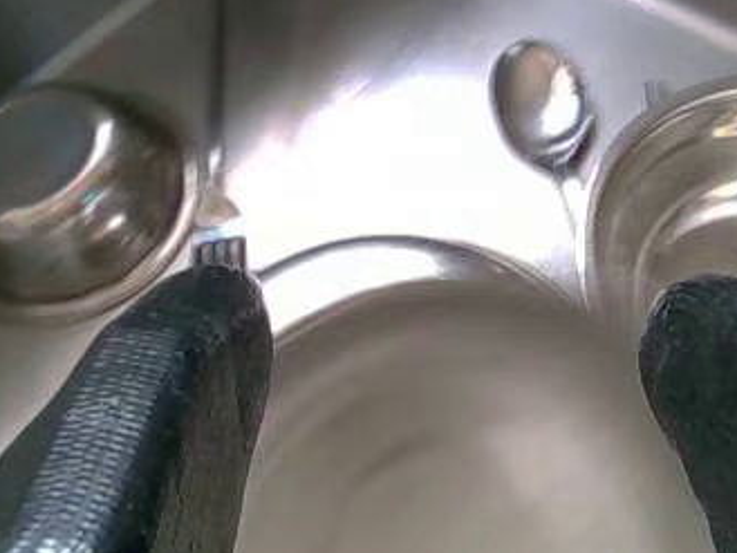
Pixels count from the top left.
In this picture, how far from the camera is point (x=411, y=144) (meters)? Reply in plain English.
0.384 m from the camera.
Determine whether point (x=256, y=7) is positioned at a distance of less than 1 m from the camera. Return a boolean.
True
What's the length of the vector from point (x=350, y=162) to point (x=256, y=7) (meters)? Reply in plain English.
That's roughly 0.106 m.
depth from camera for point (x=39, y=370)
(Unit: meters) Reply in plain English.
Approximately 0.367 m.
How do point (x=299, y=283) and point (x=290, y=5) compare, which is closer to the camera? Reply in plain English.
point (x=299, y=283)
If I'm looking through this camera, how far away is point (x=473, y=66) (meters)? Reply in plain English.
I'd estimate 0.397 m.
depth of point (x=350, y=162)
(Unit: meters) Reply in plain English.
That's 0.386 m.
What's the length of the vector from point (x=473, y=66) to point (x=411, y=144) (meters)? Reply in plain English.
roughly 0.048 m
